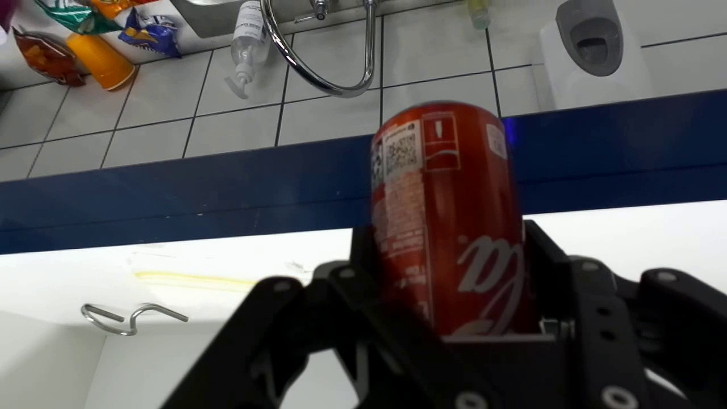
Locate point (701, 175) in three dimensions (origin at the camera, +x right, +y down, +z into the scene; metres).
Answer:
(0.183, -0.016, 0.228)

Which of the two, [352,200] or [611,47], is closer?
[352,200]

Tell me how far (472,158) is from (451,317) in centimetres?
5.3

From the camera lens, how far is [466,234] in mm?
129

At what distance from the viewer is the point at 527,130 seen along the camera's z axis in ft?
0.88

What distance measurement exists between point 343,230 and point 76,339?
0.51m

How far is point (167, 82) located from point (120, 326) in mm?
622

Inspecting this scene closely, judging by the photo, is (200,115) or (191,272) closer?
(191,272)

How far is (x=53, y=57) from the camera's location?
0.93m

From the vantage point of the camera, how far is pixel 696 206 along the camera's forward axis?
0.741 feet

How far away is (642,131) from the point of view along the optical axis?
24.7 centimetres

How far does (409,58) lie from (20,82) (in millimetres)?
991

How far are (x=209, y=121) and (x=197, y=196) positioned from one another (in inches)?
23.02

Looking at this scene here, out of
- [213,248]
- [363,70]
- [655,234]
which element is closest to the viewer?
[655,234]

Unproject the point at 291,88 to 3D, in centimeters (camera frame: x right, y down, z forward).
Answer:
(-14.7, -23.0, 82.1)

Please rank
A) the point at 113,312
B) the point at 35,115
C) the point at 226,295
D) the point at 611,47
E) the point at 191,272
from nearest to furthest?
1. the point at 191,272
2. the point at 226,295
3. the point at 113,312
4. the point at 611,47
5. the point at 35,115

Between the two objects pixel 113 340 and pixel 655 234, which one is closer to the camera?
pixel 655 234

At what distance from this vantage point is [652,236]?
0.26 meters

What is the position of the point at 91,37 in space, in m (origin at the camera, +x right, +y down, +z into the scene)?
(-0.588, -0.358, 0.894)

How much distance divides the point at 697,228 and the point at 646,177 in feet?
0.16

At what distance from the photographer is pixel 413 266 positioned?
12.9 centimetres

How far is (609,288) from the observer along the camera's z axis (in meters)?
0.11

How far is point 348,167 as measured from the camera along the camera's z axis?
0.942 feet
